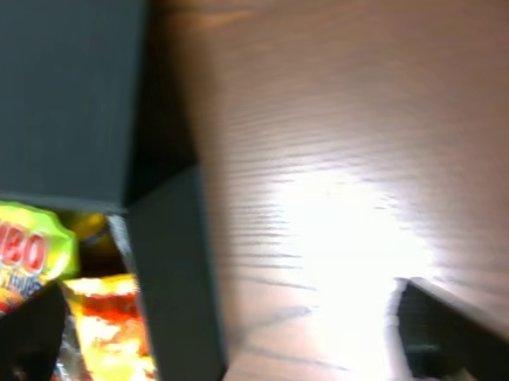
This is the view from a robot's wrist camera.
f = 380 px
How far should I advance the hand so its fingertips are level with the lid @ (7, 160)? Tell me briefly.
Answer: I'd say 0.115 m.
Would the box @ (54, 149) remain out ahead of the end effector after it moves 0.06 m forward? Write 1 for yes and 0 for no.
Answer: 1
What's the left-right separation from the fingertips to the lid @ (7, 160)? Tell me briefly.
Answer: Looks like 0.119 m to the left.
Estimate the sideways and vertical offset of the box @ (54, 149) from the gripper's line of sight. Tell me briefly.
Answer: About 0.086 m to the left and 0.002 m up.
